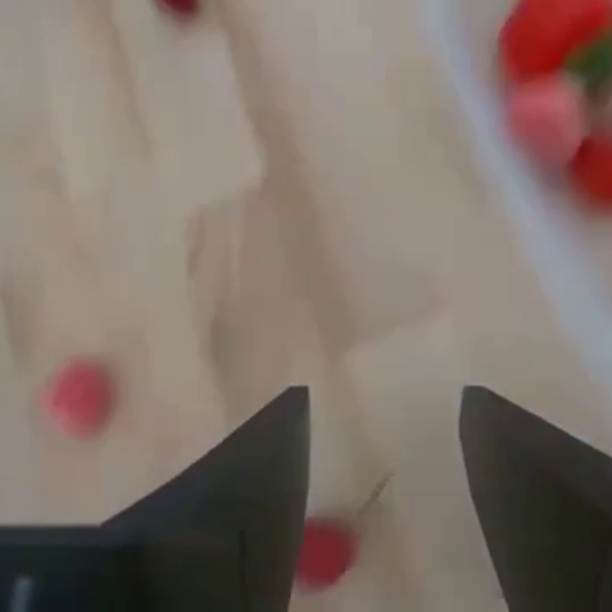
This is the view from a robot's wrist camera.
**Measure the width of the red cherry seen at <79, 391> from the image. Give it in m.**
0.03m

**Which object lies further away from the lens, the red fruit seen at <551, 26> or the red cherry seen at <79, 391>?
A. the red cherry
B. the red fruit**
A

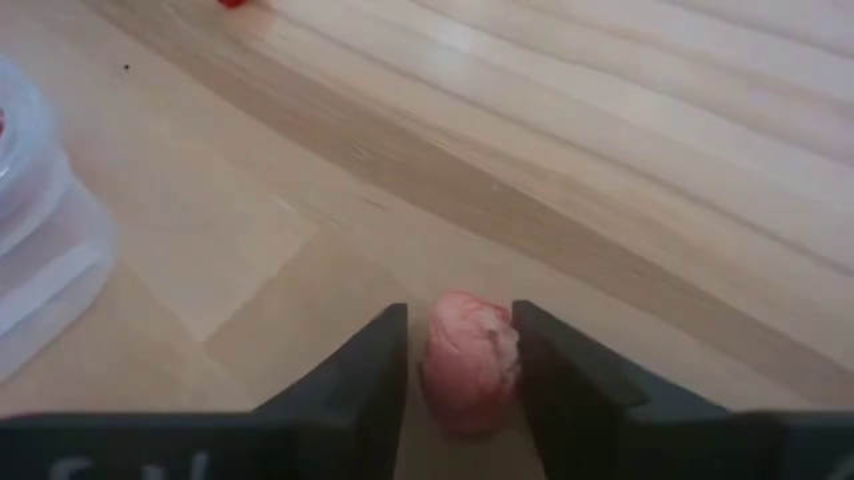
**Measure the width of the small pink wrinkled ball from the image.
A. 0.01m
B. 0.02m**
B

